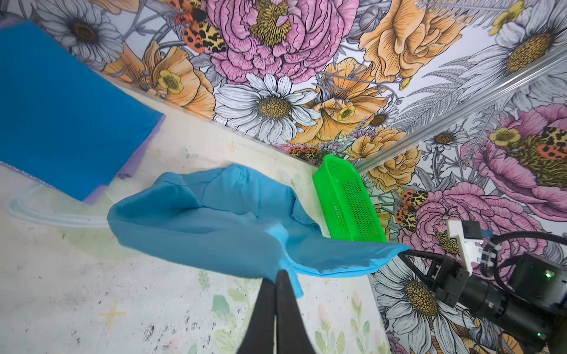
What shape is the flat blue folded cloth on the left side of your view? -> It is roughly rectangular, with straight edges.
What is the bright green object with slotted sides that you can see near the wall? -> A plastic basket
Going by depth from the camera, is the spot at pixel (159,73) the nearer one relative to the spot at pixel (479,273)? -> no
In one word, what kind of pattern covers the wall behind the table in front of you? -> Floral
